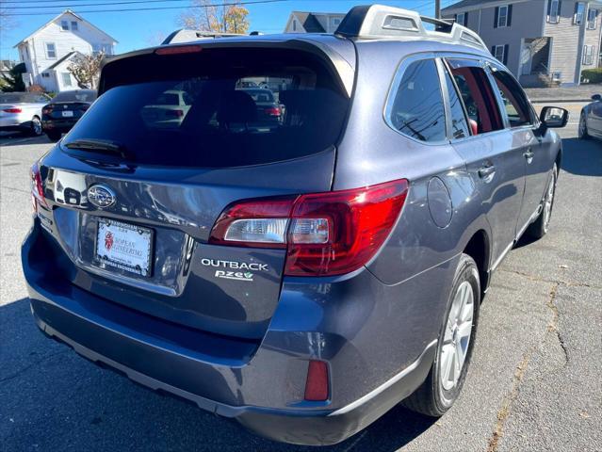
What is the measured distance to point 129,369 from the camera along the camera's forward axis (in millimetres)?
2180

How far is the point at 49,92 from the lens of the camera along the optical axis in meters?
44.4

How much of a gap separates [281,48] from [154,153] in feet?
2.23

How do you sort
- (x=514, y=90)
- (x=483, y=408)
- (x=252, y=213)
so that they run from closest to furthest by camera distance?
(x=252, y=213) → (x=483, y=408) → (x=514, y=90)

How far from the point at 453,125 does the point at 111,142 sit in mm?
1719

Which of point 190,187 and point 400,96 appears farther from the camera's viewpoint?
point 400,96

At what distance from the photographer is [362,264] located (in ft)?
6.10

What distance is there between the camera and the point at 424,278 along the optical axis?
7.18 feet

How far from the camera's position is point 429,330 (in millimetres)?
2262

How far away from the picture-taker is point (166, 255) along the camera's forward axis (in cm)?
204

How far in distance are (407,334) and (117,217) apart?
1289 mm

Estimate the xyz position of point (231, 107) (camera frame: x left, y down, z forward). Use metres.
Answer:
(0.30, -0.51, 2.25)

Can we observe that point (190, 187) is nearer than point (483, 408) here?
Yes

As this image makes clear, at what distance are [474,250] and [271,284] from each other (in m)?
1.59

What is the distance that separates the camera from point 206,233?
6.24 ft

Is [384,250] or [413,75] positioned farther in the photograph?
[413,75]

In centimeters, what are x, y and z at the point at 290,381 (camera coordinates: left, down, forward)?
(4, 55, 183)

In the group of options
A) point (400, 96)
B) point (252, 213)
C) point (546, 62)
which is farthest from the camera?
point (546, 62)

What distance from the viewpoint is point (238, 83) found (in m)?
2.31

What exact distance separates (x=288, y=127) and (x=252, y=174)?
0.27 meters

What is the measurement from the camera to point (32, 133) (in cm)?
1762

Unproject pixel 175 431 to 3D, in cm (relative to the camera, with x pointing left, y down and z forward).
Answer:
(64, 105, 266)

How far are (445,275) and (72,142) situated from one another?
1900 mm
